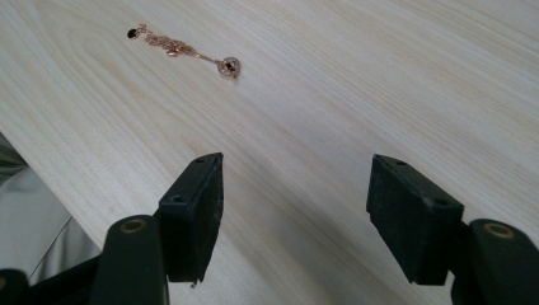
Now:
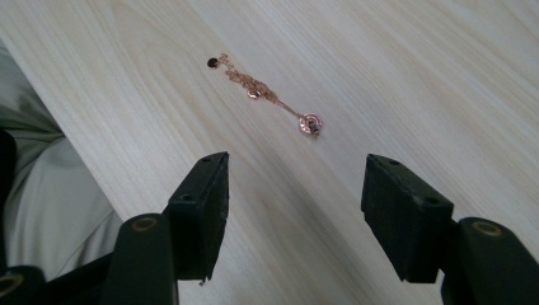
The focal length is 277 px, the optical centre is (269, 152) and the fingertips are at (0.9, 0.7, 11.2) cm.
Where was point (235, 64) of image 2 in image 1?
[153, 30]
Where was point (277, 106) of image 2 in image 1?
[196, 58]
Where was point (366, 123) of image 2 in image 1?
[283, 56]
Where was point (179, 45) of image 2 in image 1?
[101, 25]
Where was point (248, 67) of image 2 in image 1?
[165, 30]
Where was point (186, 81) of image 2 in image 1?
[109, 55]
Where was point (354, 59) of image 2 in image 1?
[263, 3]
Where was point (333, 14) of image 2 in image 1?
out of view
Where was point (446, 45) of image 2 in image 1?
out of view
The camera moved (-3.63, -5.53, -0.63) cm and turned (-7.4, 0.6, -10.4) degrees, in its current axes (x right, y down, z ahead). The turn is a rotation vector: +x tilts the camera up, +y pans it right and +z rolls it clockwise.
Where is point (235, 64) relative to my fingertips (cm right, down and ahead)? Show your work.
Same point in image 1: (153, 30)
Lens distortion: small
With the camera's turn undone = (153, 30) rotated by (7.4, -0.6, 10.4) degrees = (170, -37)
Parallax in y = -37 - 64 = -101 px
Pixels from centre = -37 - 152 = -189 px
Depth = (focal length * move down - pixels from centre * move ahead) / parallax = (277 * (-5.53) - (-189) * (-0.63)) / (-101) = (-1531.81 - 119.07) / (-101) = -1650.88 / (-101) = 16.3 cm
Right of the camera = (x - centre x) * depth / focal length = (235 - 269) * 16.3 / 277 = -2.0 cm
Down from the camera = (y - centre y) * depth / focal length = (64 - 152) * 16.3 / 277 = -5.2 cm
From the fingertips = (right, down, depth) - fingertips = (-2.0, -5.2, 16.3) - (0.9, 0.7, 11.2) = (-2.9, -5.9, 5.1) cm
Between the fingers? no
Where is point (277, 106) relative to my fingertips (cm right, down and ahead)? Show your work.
Same point in image 1: (196, 58)
Lens distortion: small
With the camera's turn undone = (196, 58) rotated by (7.4, -0.6, 10.4) degrees = (211, 3)
Parallax in y = 3 - 106 = -103 px
Pixels from centre = 3 - 152 = -149 px
Depth = (focal length * move down - pixels from centre * move ahead) / parallax = (277 * (-5.53) - (-149) * (-0.63)) / (-103) = (-1531.81 - 93.87) / (-103) = -1625.68 / (-103) = 15.8 cm
Right of the camera = (x - centre x) * depth / focal length = (277 - 269) * 15.8 / 277 = 0.5 cm
Down from the camera = (y - centre y) * depth / focal length = (106 - 152) * 15.8 / 277 = -2.6 cm
From the fingertips = (right, down, depth) - fingertips = (0.5, -2.6, 15.8) - (0.9, 0.7, 11.2) = (-0.4, -3.3, 4.6) cm
Between the fingers? no
